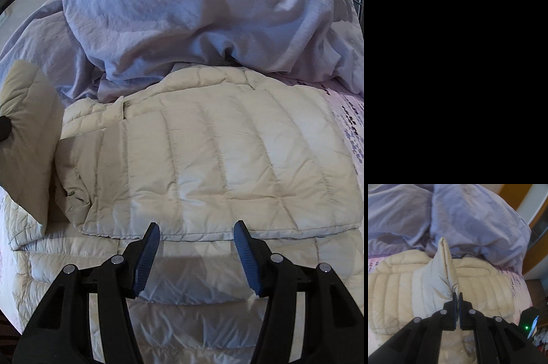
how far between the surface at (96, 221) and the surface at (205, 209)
approx. 11.5 centimeters
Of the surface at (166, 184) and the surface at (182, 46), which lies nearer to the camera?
the surface at (166, 184)
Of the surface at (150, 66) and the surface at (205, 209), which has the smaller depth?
the surface at (205, 209)
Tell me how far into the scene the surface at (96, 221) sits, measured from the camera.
approx. 16.6 centimeters
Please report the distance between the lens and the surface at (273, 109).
approx. 16.7 centimeters
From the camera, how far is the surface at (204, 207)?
approx. 15.0 centimeters
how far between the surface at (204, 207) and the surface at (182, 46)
approx. 26.0 centimeters
